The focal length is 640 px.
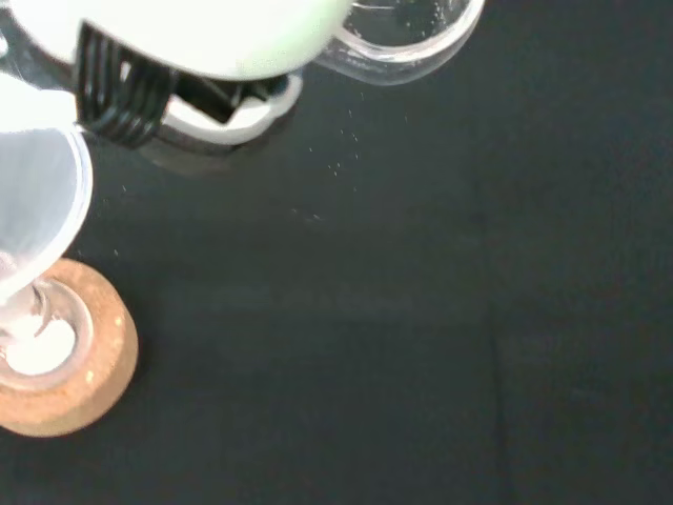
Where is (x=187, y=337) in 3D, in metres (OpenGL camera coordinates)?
(-0.079, -0.044, -0.336)

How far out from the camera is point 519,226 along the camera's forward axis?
379mm

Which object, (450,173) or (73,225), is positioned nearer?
(73,225)

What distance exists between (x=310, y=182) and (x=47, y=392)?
180 mm

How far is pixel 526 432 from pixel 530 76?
0.23 metres

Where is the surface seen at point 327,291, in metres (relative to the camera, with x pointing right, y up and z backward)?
(-0.007, -0.021, -0.352)

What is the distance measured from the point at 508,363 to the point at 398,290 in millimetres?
70

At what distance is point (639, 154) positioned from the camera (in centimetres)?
40.8

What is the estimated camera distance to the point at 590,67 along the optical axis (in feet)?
1.43

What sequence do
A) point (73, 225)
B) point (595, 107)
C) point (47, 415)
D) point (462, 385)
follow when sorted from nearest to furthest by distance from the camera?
point (73, 225)
point (47, 415)
point (462, 385)
point (595, 107)

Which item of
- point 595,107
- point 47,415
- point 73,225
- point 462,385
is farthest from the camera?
point 595,107

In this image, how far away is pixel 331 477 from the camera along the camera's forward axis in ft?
1.02

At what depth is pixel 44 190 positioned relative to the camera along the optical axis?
0.701 ft

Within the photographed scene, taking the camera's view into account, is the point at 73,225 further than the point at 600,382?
No

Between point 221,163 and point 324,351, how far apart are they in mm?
132

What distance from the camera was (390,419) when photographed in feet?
1.06

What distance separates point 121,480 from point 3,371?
0.240 feet

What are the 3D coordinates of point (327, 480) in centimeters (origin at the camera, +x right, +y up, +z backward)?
(-0.6, -10.9, -31.0)

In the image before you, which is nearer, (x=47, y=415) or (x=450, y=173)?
(x=47, y=415)

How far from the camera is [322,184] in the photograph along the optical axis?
382mm

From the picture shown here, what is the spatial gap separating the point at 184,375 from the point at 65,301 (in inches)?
2.66

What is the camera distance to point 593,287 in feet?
1.20

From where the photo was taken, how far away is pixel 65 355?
29.7cm
